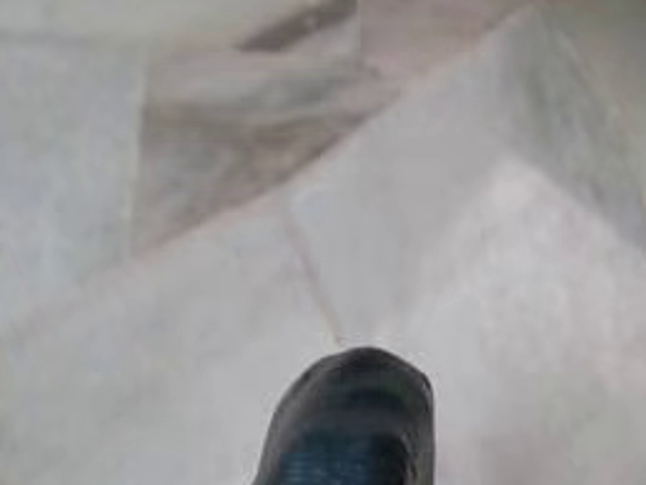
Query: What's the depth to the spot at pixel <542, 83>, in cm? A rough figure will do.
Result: 74 centimeters
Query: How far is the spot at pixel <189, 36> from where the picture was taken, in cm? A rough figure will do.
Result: 82 centimeters
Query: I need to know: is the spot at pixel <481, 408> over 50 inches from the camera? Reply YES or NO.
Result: NO
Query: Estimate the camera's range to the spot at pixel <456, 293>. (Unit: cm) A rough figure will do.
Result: 69 centimeters
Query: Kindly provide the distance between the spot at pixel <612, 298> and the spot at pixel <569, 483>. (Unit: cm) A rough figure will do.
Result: 13 centimeters
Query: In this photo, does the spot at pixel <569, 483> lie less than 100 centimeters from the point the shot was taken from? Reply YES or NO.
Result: YES
